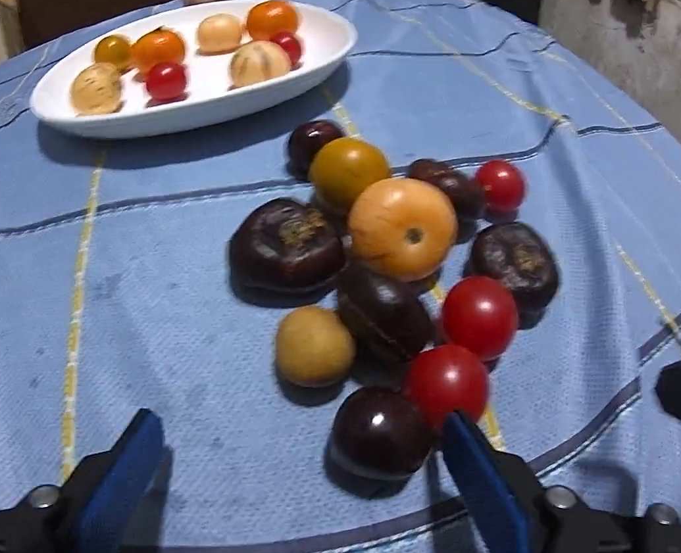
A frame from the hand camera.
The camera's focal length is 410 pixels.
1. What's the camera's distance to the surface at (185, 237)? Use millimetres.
About 180 millimetres
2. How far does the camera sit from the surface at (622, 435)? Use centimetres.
About 11.7 centimetres
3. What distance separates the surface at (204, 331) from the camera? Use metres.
About 0.152 metres
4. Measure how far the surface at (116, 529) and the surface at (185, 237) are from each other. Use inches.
About 5.5 inches
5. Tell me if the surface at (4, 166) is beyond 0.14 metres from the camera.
Yep
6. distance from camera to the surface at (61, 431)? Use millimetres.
About 119 millimetres
